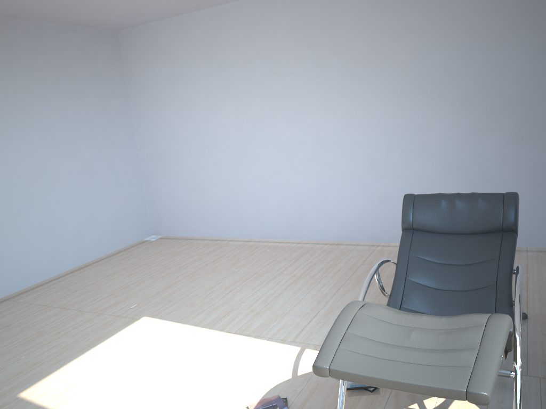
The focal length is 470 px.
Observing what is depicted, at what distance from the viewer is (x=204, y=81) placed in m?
5.98

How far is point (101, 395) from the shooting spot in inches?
119

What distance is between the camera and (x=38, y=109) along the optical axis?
537 cm

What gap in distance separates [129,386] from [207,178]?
3.57 m

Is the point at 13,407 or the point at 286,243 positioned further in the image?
the point at 286,243

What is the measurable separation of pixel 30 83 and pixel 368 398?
4.85 metres

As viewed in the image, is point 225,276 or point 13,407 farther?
point 225,276

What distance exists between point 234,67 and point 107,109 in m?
1.85

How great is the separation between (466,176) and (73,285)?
4359 millimetres

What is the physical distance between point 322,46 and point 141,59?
8.57 feet

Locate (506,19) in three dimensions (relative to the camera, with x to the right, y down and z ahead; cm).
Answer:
(214, -169, 433)

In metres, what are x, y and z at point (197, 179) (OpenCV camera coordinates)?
(-1.03, -0.34, 6.39)

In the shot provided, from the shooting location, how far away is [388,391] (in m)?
2.71

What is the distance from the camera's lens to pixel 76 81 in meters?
5.83

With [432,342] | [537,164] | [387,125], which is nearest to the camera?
[432,342]

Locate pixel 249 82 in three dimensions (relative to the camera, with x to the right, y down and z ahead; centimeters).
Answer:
(-28, -147, 569)

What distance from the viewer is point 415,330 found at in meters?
1.98

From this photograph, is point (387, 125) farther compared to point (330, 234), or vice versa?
point (330, 234)

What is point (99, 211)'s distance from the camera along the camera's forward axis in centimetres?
614

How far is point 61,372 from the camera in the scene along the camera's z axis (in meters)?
3.36

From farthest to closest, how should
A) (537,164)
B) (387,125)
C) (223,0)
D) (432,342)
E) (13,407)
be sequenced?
(223,0), (387,125), (537,164), (13,407), (432,342)

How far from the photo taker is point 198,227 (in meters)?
6.56

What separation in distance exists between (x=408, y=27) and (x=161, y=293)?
3.62m
